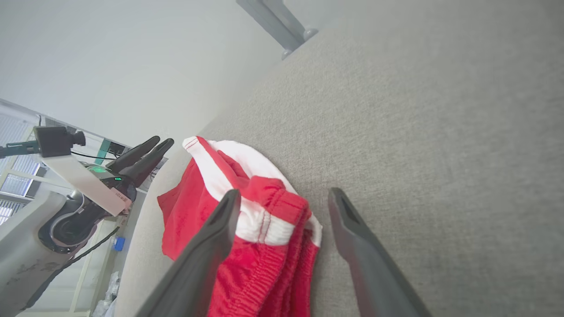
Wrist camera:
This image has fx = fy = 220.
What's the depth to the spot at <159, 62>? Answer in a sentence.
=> I'd estimate 625 mm.
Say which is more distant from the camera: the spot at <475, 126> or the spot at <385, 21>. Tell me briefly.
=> Probably the spot at <385, 21>.
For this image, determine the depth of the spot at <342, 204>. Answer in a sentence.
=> It's 94 mm away.
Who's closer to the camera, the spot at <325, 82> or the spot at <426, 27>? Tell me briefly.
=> The spot at <426, 27>.
